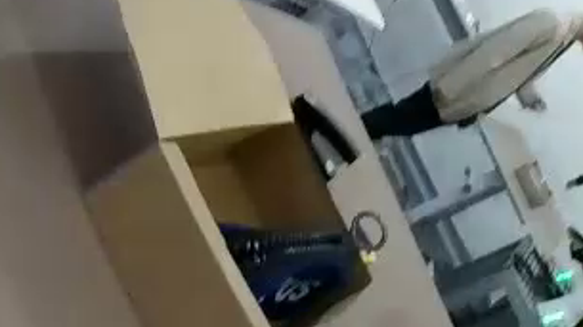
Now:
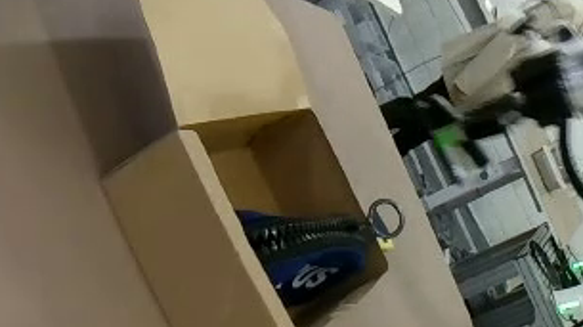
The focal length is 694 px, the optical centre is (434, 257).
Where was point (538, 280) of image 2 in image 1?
[521, 292]
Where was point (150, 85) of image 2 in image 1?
[132, 98]
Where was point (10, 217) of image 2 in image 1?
out of view
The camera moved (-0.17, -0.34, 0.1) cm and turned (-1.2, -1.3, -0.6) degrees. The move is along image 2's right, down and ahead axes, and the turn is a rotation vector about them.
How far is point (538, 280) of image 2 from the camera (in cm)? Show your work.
In image 1: (521, 292)
Lens distortion: small
Without the rotation = (521, 292) rotated by (1.2, 1.3, 0.6) degrees = (537, 279)
Parallax in x = 537 - 538 = -1 px, too small to triangulate
Estimated depth ≈ 256.7 cm
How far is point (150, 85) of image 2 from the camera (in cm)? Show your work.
In image 1: (132, 98)
Lens distortion: too large to triangulate
Estimated depth ≈ 57.9 cm
